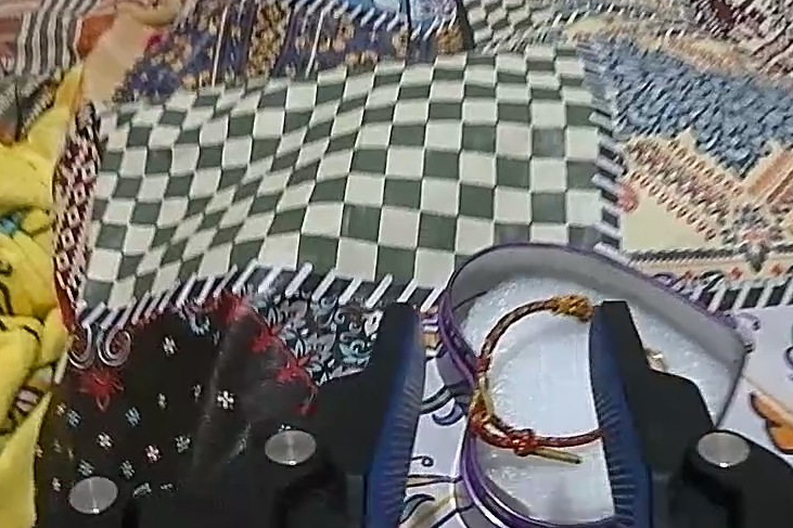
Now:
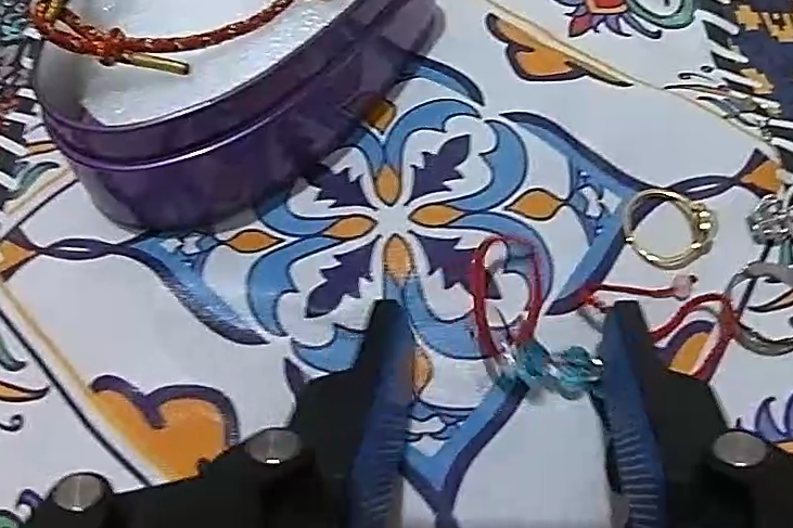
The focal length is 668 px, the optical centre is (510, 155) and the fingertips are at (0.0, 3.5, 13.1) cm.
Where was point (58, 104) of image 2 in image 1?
[474, 479]
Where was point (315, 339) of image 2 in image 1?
out of view
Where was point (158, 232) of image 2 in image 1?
out of view
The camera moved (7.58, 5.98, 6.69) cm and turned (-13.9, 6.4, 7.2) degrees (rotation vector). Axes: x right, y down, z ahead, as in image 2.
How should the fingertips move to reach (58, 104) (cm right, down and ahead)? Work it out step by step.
In image 1: (474, 479)
Lens distortion: too large to triangulate
Depth ≈ 11.2 cm
Right of the camera ≈ -9.1 cm
Down from the camera ≈ -1.0 cm
From the fingertips = (right, down, depth) - fingertips = (-9.1, -1.0, 11.2) - (0.0, 3.5, 13.1) = (-9.1, -4.5, -1.9) cm
Between the fingers? no
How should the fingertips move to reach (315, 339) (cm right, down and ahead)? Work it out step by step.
In image 1: out of view, so can't triangulate
Depth ≈ 11.7 cm
Right of the camera ≈ -3.6 cm
Down from the camera ≈ 3.4 cm
From the fingertips = (right, down, depth) - fingertips = (-3.6, 3.4, 11.7) - (0.0, 3.5, 13.1) = (-3.6, -0.1, -1.4) cm
Between the fingers? maybe
